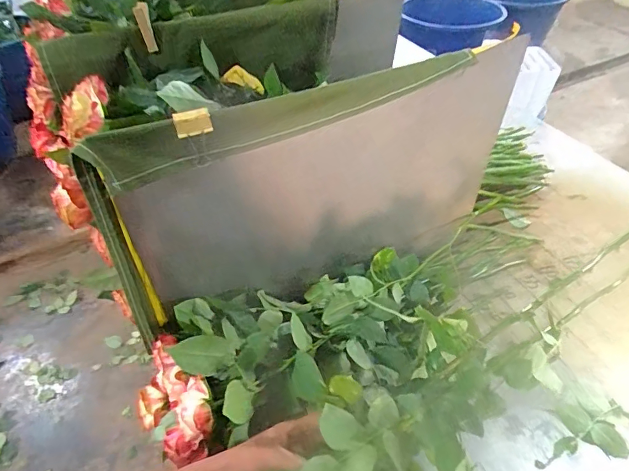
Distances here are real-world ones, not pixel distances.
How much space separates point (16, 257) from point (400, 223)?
181.2 cm

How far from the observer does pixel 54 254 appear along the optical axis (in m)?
2.078

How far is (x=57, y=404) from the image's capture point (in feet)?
4.681

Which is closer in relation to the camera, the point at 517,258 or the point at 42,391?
the point at 517,258

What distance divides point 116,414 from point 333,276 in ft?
3.562

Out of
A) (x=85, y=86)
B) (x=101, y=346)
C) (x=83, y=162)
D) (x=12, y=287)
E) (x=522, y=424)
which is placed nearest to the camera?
(x=83, y=162)

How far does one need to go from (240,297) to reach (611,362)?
1.783 ft

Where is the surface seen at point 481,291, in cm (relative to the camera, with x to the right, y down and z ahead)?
(28.2, 9.5, 74.2)

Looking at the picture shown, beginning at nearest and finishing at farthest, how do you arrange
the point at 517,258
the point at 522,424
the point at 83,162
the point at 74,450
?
the point at 83,162 < the point at 522,424 < the point at 517,258 < the point at 74,450

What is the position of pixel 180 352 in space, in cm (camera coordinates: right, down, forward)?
(-15.5, 13.5, 51.5)

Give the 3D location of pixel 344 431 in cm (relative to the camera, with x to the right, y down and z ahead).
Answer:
(2.9, 18.9, 42.8)

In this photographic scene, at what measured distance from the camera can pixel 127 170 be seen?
0.402m

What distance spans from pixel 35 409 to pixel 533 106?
6.507ft

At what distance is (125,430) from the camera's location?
4.501 ft

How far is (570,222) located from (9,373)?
173.7 centimetres

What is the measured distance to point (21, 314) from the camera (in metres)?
1.672

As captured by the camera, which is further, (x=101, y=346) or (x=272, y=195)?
(x=101, y=346)

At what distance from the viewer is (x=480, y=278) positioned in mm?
752

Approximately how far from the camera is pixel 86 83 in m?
0.499

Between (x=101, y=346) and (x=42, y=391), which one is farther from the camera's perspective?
(x=101, y=346)

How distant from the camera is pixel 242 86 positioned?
2.100 ft

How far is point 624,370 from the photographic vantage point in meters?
0.632

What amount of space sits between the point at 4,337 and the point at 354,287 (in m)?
1.587
